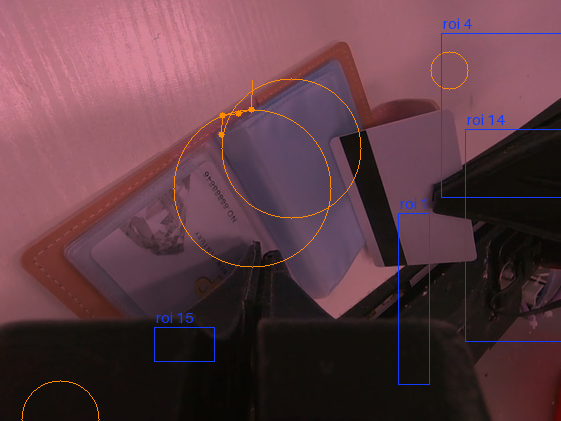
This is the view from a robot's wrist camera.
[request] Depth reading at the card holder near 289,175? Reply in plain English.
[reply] The camera is 0.149m from the card holder near 289,175.
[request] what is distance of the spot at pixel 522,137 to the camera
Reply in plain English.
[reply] Approximately 0.135m.
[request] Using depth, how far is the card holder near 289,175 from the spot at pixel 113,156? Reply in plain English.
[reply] approx 0.069m
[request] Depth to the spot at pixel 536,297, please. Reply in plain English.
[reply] 0.379m or so.
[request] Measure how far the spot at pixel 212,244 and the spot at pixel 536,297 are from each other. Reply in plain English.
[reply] My estimate is 0.403m.
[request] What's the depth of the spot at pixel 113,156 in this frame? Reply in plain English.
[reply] It's about 0.118m away.
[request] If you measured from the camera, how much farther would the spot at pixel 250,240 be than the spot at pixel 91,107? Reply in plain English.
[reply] Around 0.036m, I think.
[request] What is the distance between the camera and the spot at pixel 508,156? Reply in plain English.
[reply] Estimated at 0.137m.
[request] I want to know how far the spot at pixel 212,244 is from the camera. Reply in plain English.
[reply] I'd say 0.137m.
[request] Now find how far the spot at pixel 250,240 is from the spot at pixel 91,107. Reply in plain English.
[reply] That's roughly 0.076m.
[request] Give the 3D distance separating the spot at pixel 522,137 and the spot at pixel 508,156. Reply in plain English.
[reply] Best guess: 0.009m.
